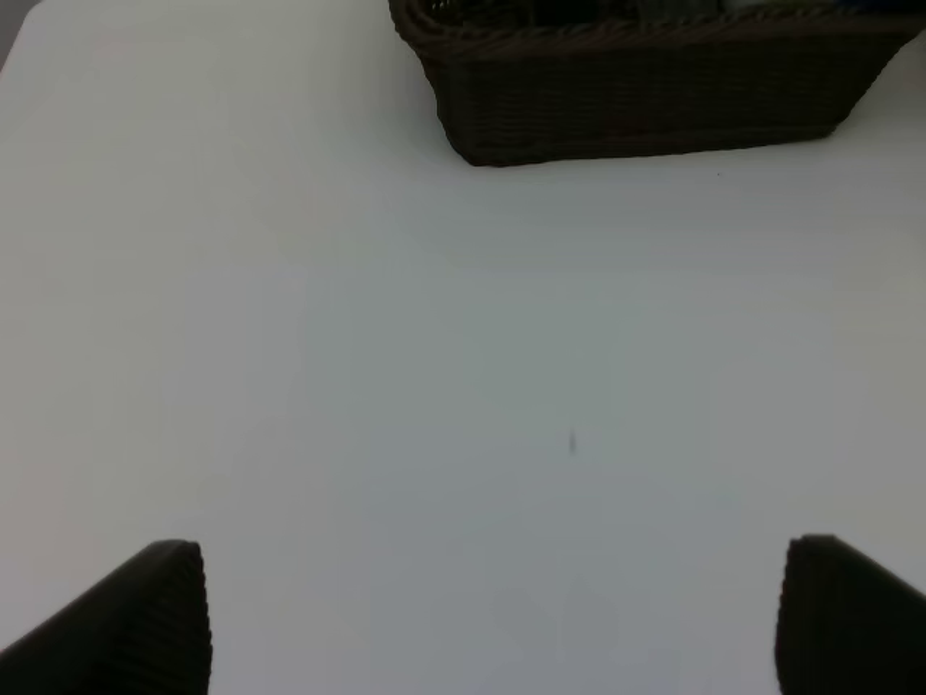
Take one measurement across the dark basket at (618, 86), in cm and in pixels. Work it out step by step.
Physical size ≈ 23.9 cm
Edges: (431, 83), (870, 83)
Apparent size = 870 - 431 = 439 px
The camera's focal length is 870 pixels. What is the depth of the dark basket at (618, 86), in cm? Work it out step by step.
Depth = focal length × physical size / apparent size = 870 × 23.9 / 439 = 47.4 cm
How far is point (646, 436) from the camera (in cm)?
42.4
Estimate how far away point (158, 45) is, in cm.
58.6
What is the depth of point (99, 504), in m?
0.403
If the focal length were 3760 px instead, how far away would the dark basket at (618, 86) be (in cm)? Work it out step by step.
Depth = focal length × physical size / apparent size = 3760 × 23.9 / 439 = 204.7 cm
